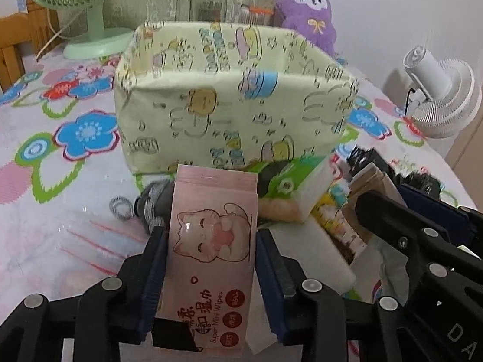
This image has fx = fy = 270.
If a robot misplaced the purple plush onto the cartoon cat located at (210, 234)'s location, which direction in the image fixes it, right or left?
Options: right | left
right
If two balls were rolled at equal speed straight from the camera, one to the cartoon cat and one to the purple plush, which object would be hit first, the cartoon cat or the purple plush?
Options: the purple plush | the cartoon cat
the cartoon cat
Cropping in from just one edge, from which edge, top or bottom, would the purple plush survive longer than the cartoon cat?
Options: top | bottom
bottom
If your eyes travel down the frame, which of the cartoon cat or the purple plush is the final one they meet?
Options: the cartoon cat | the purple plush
the cartoon cat
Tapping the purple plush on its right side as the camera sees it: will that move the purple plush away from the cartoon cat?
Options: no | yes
no
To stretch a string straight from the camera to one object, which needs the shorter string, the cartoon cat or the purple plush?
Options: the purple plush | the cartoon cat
the cartoon cat
